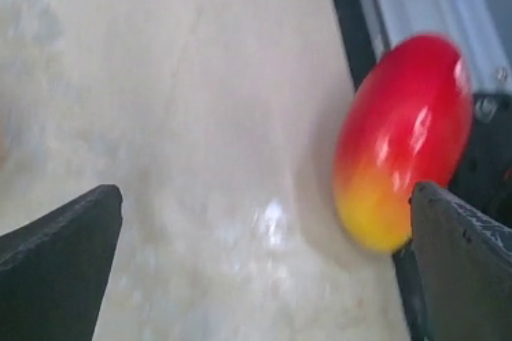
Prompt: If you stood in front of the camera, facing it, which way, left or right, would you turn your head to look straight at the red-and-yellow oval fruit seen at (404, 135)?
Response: left

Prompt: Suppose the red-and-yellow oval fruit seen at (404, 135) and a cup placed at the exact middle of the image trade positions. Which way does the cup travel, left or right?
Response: right

